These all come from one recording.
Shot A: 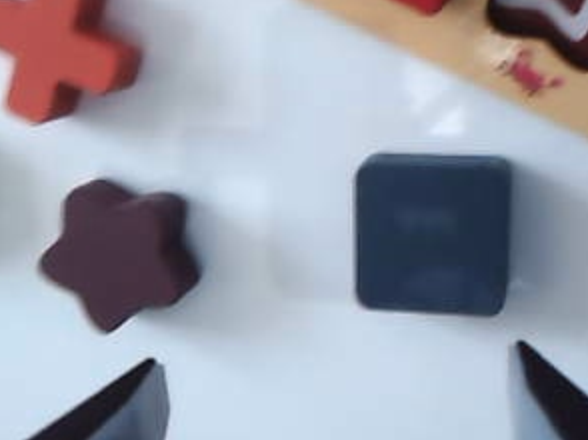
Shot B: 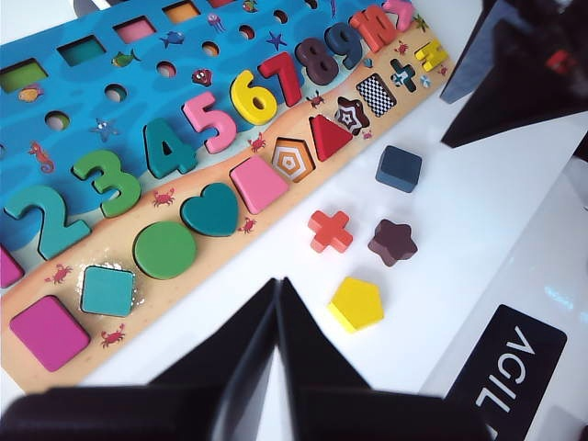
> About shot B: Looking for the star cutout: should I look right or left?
right
